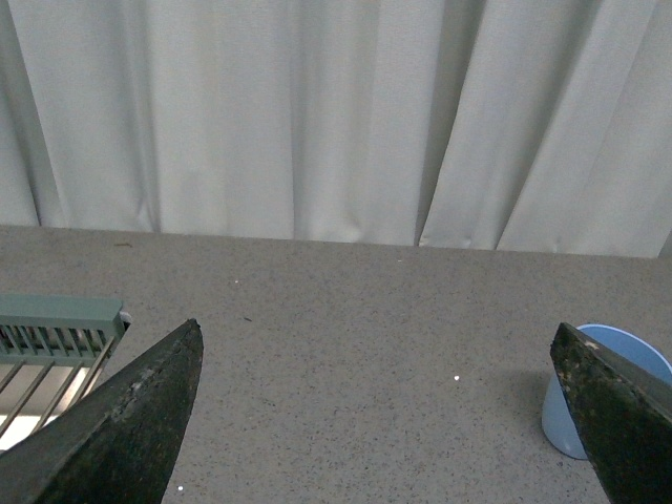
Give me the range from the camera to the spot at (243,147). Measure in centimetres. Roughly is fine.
Maybe 58 centimetres.
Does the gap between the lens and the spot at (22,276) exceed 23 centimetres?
yes
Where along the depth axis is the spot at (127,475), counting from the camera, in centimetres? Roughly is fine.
Somewhere near 7 centimetres.
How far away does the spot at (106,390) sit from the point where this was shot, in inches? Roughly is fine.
It's about 3 inches away.
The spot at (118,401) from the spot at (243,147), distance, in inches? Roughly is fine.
I'd say 22 inches.
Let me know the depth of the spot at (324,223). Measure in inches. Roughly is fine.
Its depth is about 26 inches.
